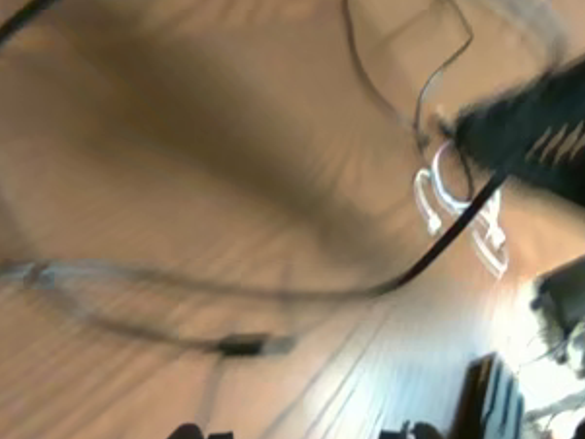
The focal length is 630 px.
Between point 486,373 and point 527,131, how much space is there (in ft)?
1.397

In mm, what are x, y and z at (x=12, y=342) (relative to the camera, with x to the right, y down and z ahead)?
(-115, 51, 261)

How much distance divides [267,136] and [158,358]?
0.779 ft

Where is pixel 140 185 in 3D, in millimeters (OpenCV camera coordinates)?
(-87, -19, 368)

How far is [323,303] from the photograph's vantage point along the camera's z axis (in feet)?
1.483

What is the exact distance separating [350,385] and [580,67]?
0.285 metres

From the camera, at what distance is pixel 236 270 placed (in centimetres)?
39.6

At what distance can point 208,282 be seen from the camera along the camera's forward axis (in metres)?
0.372

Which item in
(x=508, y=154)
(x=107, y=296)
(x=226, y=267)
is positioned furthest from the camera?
(x=226, y=267)

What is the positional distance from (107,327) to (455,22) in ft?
2.321

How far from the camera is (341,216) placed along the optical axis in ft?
1.766

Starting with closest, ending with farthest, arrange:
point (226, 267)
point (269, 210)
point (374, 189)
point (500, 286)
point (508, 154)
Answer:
point (508, 154) → point (226, 267) → point (269, 210) → point (374, 189) → point (500, 286)

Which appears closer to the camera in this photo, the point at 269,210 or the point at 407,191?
the point at 269,210

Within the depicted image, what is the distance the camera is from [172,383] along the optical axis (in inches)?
12.35

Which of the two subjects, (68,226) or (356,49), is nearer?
(68,226)

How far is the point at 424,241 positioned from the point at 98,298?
1.379ft

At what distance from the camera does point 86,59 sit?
1.258 ft

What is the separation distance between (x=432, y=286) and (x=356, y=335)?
6.94 inches

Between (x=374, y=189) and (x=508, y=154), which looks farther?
(x=374, y=189)

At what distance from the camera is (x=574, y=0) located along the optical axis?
0.789 m

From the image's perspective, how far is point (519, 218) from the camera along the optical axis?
3.004 feet

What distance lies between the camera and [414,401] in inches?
19.17

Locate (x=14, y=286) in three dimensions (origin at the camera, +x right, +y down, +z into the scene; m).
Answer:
(-0.120, 0.029, 0.274)
